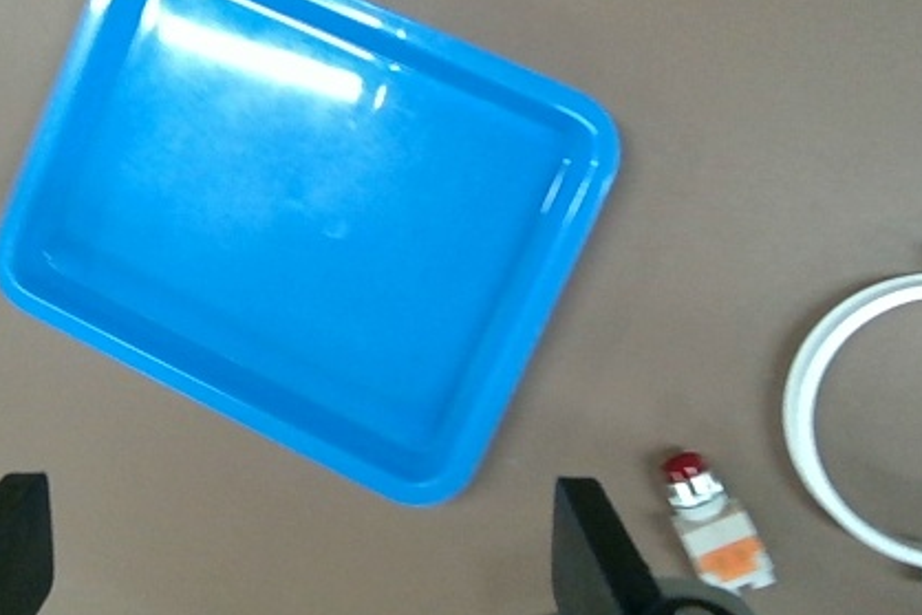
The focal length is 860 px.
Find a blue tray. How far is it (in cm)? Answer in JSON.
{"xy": [292, 201], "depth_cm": 54.4}
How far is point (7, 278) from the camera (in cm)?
54.9
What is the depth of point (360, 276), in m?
0.539
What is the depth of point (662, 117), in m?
0.508
